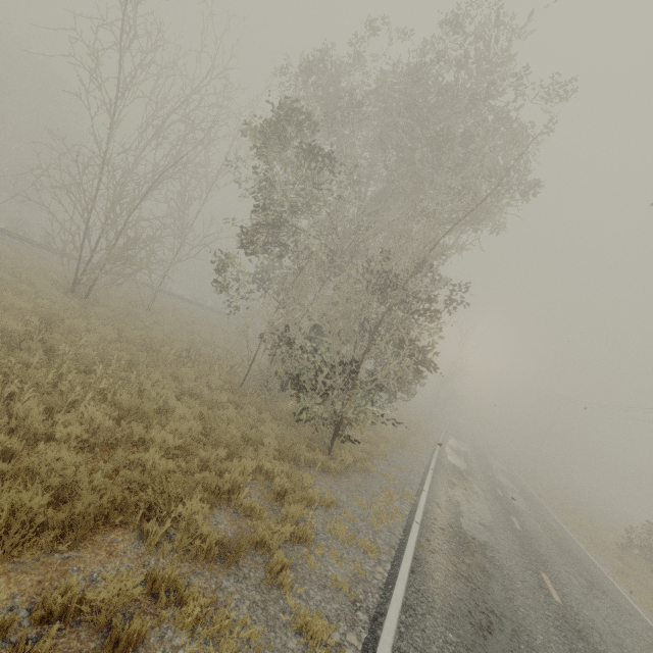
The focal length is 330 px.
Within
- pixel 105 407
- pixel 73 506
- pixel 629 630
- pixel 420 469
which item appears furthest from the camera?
pixel 420 469

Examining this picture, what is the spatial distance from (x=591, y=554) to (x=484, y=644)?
15.0 metres

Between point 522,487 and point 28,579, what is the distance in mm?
28719

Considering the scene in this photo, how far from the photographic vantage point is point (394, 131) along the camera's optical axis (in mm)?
13383

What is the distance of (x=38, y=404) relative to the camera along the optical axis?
6.08 meters

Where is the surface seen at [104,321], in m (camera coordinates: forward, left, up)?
(13.64, 9.27, 0.19)

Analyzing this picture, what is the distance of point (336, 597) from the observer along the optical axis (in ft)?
16.9

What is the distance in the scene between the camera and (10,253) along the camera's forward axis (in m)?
16.7

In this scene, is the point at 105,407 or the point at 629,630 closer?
the point at 105,407

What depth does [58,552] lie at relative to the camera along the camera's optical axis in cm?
388

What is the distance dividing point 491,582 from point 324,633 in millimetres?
5321

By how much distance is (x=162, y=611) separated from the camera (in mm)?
3551

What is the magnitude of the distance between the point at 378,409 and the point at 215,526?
613cm

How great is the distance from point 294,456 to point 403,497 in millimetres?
4098

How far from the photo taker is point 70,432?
18.5 ft

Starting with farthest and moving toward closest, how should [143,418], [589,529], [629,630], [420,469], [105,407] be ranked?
[589,529], [420,469], [629,630], [143,418], [105,407]

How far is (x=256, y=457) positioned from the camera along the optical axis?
8234 millimetres

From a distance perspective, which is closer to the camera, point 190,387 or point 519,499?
point 190,387

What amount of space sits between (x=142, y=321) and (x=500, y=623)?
16709 millimetres

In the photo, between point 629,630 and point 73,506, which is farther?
point 629,630
